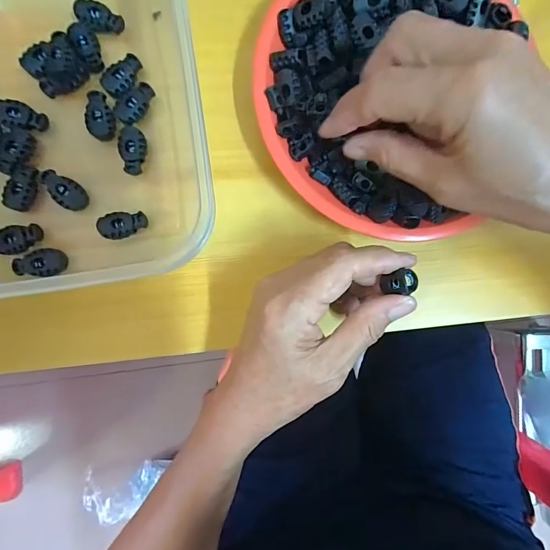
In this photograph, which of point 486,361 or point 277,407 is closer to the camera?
point 277,407

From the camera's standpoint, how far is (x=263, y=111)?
0.783 ft

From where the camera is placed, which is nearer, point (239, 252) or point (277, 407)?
point (277, 407)

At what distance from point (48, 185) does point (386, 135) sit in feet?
0.677

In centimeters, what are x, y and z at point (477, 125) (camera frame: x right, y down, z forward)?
(8.4, -6.2, 14.7)

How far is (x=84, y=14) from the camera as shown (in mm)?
253

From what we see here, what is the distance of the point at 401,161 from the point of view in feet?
0.617

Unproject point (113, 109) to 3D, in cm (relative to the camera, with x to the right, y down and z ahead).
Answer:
(-10.1, -10.5, 25.3)

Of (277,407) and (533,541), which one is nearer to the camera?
(277,407)

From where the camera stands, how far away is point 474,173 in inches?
6.34

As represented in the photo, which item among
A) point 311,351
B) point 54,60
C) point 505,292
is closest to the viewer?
point 311,351

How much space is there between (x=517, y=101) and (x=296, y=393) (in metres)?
0.171

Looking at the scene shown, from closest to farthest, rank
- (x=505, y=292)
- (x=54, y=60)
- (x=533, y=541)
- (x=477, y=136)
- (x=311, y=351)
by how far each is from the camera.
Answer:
1. (x=477, y=136)
2. (x=311, y=351)
3. (x=54, y=60)
4. (x=505, y=292)
5. (x=533, y=541)

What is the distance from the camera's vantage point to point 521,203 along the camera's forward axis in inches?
6.24

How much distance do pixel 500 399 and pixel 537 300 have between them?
0.200 m

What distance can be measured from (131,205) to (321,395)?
6.86 inches

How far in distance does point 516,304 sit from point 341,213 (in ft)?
0.556

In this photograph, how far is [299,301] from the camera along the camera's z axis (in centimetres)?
18.7

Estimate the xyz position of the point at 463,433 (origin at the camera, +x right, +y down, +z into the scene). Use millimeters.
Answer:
(210, 177, 387)

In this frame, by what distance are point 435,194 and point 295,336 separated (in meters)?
0.102

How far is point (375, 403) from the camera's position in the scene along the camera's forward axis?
0.390 m

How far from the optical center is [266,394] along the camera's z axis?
0.205m

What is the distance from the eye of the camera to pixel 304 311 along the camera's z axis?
18.7 cm
